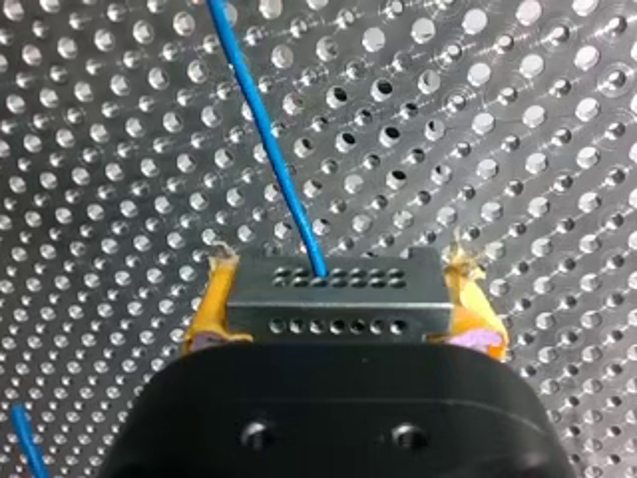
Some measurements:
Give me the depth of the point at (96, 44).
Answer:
That's 0.27 metres.
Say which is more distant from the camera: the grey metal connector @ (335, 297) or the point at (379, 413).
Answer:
The grey metal connector @ (335, 297) lies farther out.
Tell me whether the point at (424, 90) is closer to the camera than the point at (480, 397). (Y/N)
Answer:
N
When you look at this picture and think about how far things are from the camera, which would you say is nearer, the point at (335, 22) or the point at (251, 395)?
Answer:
The point at (251, 395) is nearer the lens.
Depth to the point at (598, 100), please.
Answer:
The camera is 0.23 metres from the point at (598, 100).
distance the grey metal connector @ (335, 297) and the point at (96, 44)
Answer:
Looks like 0.21 metres.
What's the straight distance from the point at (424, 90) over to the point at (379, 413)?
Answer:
About 0.20 metres, straight-line.
